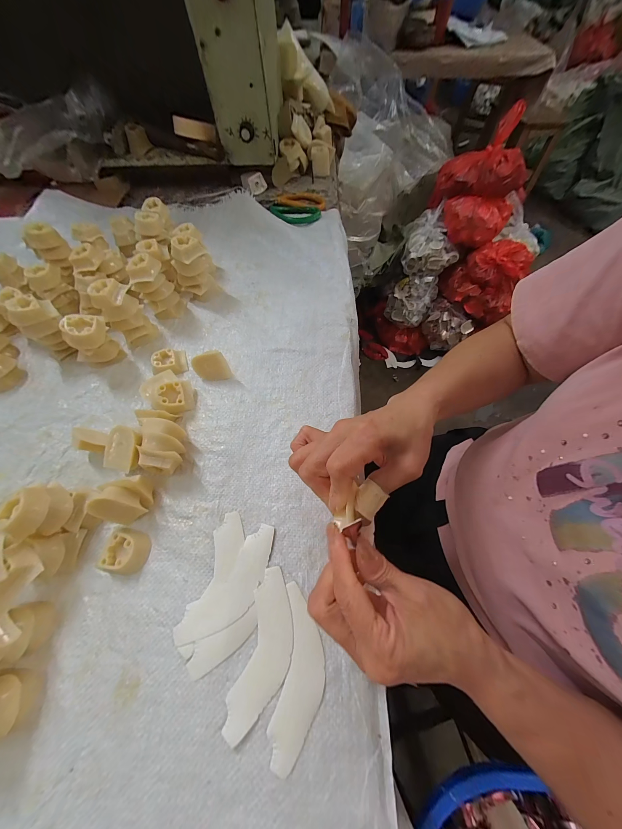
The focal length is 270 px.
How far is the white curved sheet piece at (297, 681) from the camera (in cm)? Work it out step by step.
Endpoints: (300, 590), (276, 776)
Actual size ≈ 15.4 cm
Size in pixels = √((300 - 276)² + (776 - 590)²) = 188 px
Distance from the camera = focal length × actual size / size in pixels = 270 × 15.4 / 188 = 22.1 cm
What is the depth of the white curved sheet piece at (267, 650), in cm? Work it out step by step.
Endpoints: (279, 568), (229, 747)
Actual size ≈ 15.7 cm
Size in pixels = √((279 - 229)² + (747 - 568)²) = 186 px
Distance from the camera = focal length × actual size / size in pixels = 270 × 15.7 / 186 = 22.8 cm
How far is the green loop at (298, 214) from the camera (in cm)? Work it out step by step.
Endpoints: (270, 212), (321, 214)
Actual size ≈ 9.6 cm
Size in pixels = √((321 - 270)² + (214 - 212)²) = 51 px
Distance from the camera = focal length × actual size / size in pixels = 270 × 9.6 / 51 = 50.8 cm
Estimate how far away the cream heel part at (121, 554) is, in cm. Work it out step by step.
Endpoints: (134, 529), (116, 574)
Actual size ≈ 4.7 cm
Size in pixels = √((134 - 116)² + (574 - 529)²) = 48 px
Distance from the camera = focal length × actual size / size in pixels = 270 × 4.7 / 48 = 26.4 cm
